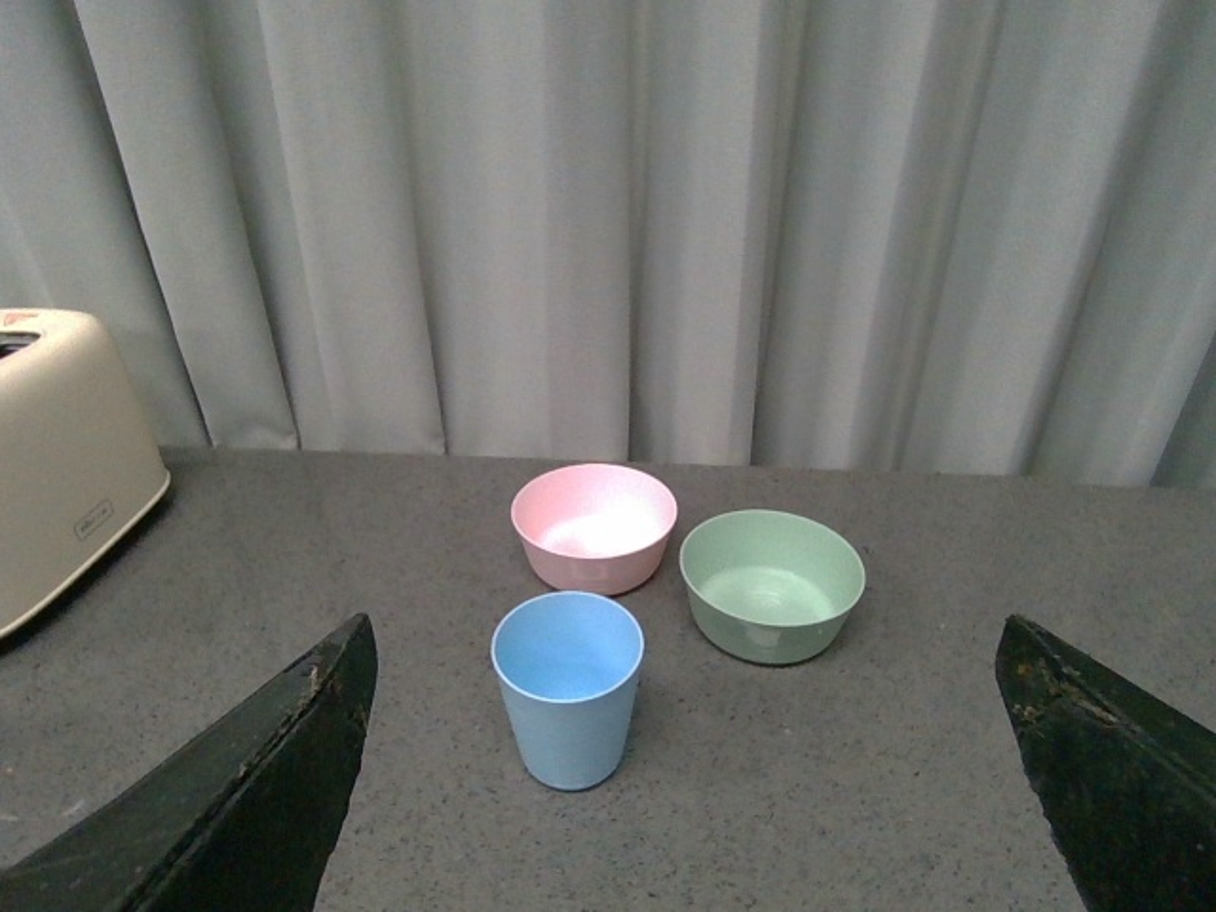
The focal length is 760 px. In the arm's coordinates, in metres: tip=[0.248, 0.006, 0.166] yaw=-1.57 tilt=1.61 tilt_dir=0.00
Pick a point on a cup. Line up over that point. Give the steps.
Cup: pixel (567, 650)
Where the gripper would land: below the picture
Error right in the picture ≈ -0.038 m
Error up in the picture ≈ 0.253 m
Picture right, in the arm's axes = (cos(yaw), sin(yaw)) = (cos(-1.57), sin(-1.57)) = (0.001, -1.000)
Picture up, in the arm's axes = (-sin(yaw), cos(yaw)) = (1.000, 0.001)
Move = error right × picture right + error up × picture up = -0.038 × (0.001, -1.000) + 0.253 × (1.000, 0.001) = (0.253, 0.038) m
New position = tip + move = (0.248, 0.006) + (0.253, 0.038) = (0.501, 0.044) m
Distance to move = √(0.253² + 0.038²) = 0.256 m
Lined up before moving (within 0.02 m)? 0.256 ≥ 0.02, so no
